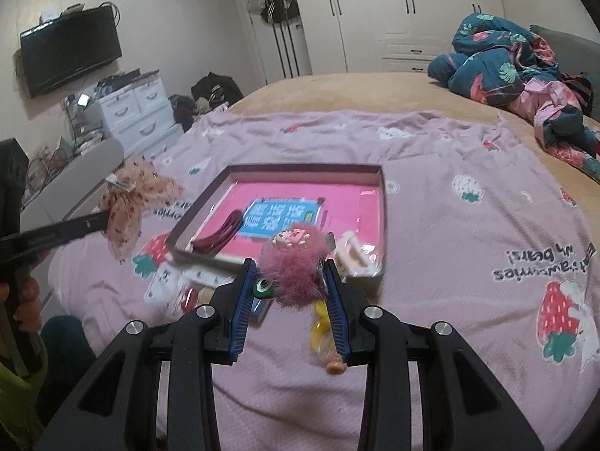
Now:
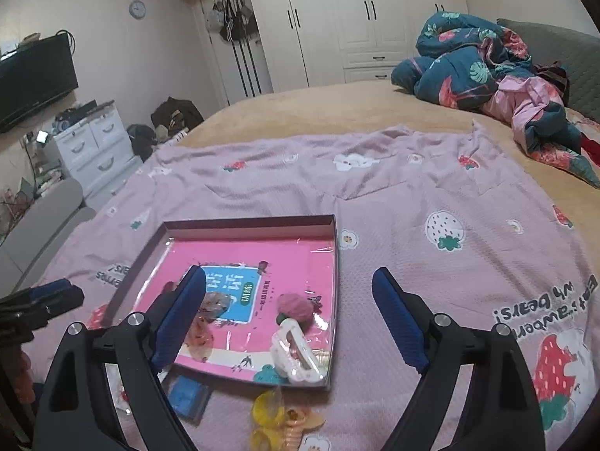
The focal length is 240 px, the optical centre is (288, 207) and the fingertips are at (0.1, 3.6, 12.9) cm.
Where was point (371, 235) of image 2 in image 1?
[409, 184]
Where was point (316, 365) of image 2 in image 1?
[372, 264]
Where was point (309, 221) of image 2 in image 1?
[360, 170]
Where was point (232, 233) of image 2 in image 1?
[293, 177]
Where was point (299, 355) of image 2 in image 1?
[358, 256]
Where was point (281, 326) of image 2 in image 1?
[342, 236]
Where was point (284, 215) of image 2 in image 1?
[341, 163]
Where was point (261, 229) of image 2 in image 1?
[320, 174]
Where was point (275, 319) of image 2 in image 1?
[334, 236]
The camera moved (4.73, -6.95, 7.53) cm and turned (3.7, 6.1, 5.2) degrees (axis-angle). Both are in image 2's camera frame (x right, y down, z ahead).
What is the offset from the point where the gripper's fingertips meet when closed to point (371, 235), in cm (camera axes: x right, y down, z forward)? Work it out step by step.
Same point in image 1: (409, 184)
Lens distortion: too large to triangulate
Depth ~ 32.1 cm
Right of the camera ~ 11.5 cm
Down from the camera ~ 3.9 cm
From the fingertips = (right, down, depth) - fingertips = (11.5, 3.9, 32.1) - (0.1, 3.6, 12.9) = (11.4, 0.3, 19.2) cm
Between the fingers? no
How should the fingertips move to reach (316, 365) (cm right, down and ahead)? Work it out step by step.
Same point in image 1: (372, 264)
Lens distortion: too large to triangulate
Depth ~ 17.8 cm
Right of the camera ~ 2.5 cm
Down from the camera ~ 14.0 cm
From the fingertips = (right, down, depth) - fingertips = (2.5, 14.0, 17.8) - (0.1, 3.6, 12.9) = (2.4, 10.4, 4.9) cm
Between the fingers? no
